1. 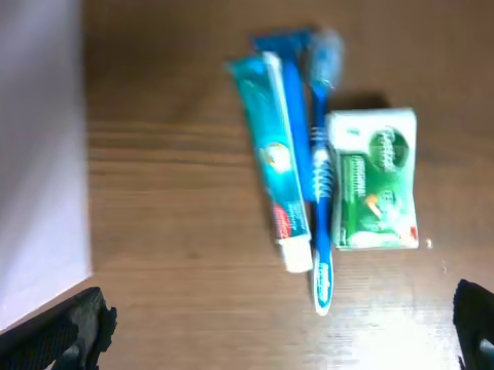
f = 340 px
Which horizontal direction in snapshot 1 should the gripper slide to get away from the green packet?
Left.
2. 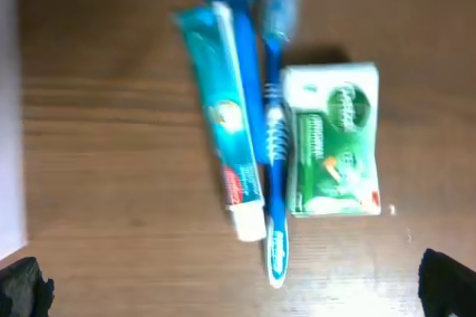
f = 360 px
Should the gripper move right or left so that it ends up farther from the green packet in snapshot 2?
Left.
